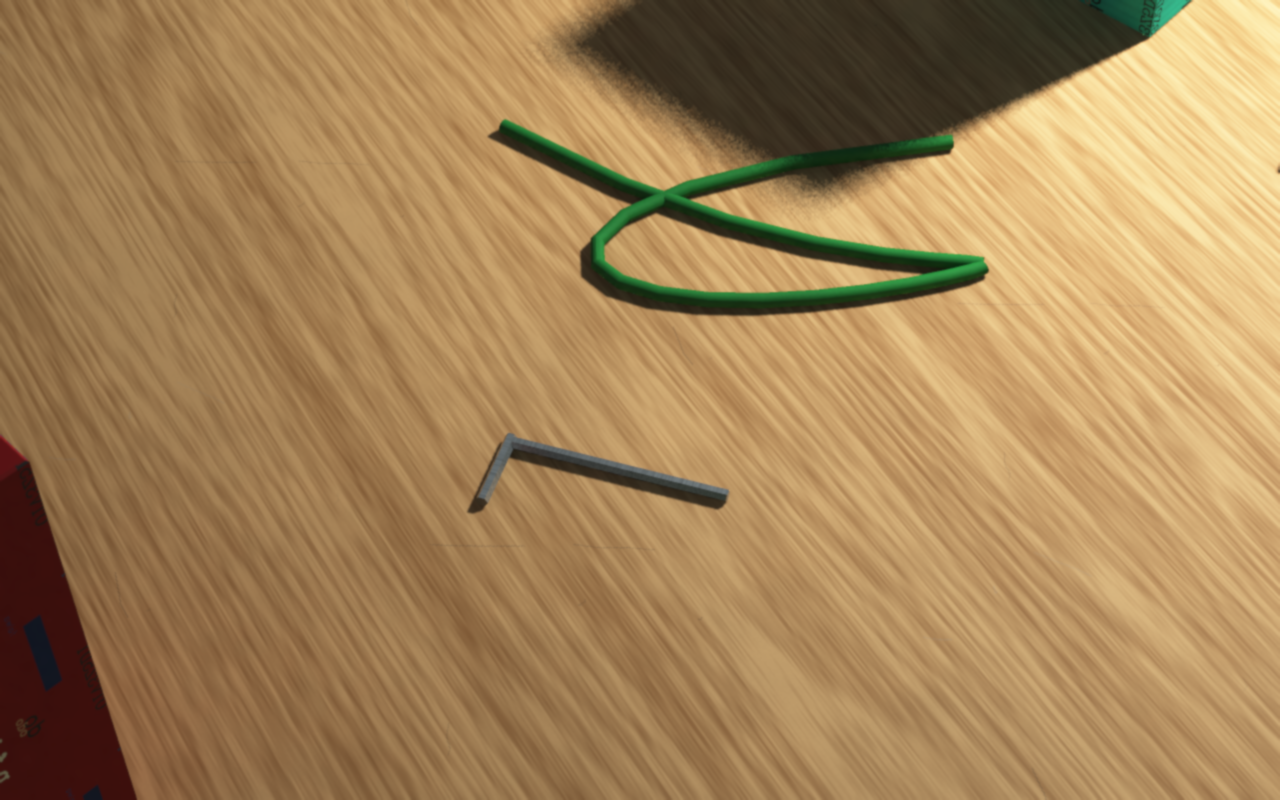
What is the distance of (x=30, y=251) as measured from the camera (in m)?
0.854

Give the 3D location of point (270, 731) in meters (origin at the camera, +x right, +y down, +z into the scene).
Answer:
(-0.113, 0.102, 0.720)

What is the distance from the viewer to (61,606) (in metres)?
0.599

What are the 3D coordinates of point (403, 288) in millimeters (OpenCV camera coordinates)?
(-85, -40, 841)

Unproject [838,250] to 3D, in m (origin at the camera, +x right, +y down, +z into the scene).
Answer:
(0.072, -0.054, 0.847)

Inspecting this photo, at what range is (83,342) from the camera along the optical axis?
825mm

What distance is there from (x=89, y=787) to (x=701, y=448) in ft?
0.789

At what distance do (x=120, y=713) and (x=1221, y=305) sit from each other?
40.4 centimetres

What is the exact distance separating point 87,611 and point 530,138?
0.253 metres

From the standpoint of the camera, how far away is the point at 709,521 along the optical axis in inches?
30.39

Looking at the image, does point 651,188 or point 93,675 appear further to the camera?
point 651,188

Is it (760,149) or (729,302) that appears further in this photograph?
(760,149)

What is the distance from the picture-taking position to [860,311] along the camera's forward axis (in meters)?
0.833

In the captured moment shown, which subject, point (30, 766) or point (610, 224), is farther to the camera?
point (610, 224)

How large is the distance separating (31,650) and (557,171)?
0.341 m

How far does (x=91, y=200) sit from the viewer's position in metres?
0.871

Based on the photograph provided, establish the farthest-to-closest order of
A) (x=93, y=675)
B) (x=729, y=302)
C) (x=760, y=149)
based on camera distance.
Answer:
(x=760, y=149) > (x=729, y=302) > (x=93, y=675)

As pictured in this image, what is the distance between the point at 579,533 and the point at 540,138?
18.4 centimetres

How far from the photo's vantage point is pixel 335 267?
0.848 m

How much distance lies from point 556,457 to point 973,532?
0.140 metres

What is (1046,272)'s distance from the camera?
2.772 feet

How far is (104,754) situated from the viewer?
650 mm

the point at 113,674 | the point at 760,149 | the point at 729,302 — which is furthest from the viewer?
the point at 760,149
